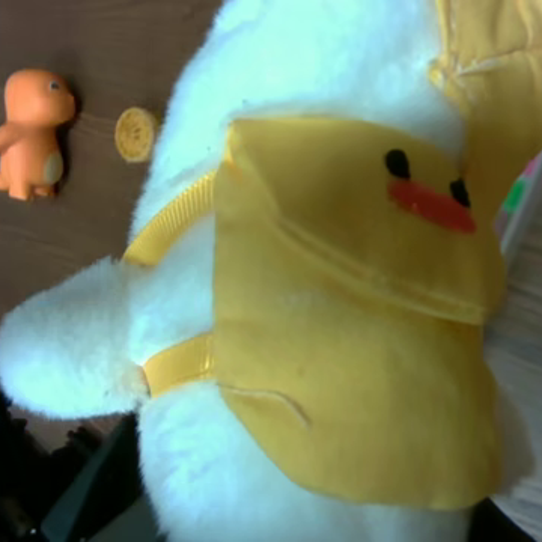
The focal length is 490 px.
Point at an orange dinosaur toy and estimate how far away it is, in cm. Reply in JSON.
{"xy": [38, 98], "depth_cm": 50.8}
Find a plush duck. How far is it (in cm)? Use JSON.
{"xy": [276, 325], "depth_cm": 6.7}
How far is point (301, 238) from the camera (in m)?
0.068
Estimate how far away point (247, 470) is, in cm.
6.2
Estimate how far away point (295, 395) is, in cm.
6.4
